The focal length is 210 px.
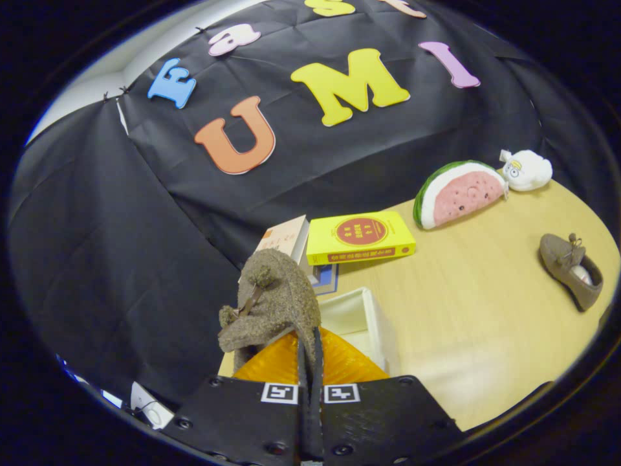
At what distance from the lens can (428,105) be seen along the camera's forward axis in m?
0.53

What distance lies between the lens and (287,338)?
121 millimetres

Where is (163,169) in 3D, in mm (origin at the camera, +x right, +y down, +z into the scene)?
(-706, -347, 767)

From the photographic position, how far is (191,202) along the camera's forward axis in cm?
85.2

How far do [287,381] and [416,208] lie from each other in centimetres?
55.5

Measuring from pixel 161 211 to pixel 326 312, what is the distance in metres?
0.89

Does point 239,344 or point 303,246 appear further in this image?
point 303,246

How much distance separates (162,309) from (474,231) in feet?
3.78

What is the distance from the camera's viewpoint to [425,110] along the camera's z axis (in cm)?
54.9

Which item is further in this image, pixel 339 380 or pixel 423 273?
pixel 423 273

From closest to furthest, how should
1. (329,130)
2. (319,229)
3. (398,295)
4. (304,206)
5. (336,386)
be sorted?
(336,386), (398,295), (319,229), (329,130), (304,206)

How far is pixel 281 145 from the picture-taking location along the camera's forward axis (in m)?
0.72

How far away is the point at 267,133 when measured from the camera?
27.30 inches

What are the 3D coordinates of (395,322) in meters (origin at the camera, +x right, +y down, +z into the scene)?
(0.159, 0.194, 0.335)

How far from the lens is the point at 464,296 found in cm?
29.6

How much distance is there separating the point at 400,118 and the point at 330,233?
0.56m

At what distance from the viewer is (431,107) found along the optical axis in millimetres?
534

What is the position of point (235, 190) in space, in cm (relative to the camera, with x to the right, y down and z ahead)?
(-32.2, -20.8, 83.9)

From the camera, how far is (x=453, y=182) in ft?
1.40

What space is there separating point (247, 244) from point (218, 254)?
16.0 centimetres

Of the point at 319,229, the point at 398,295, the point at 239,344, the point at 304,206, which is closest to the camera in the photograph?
the point at 239,344

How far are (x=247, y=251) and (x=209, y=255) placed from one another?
0.19 meters

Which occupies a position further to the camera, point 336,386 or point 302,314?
point 302,314
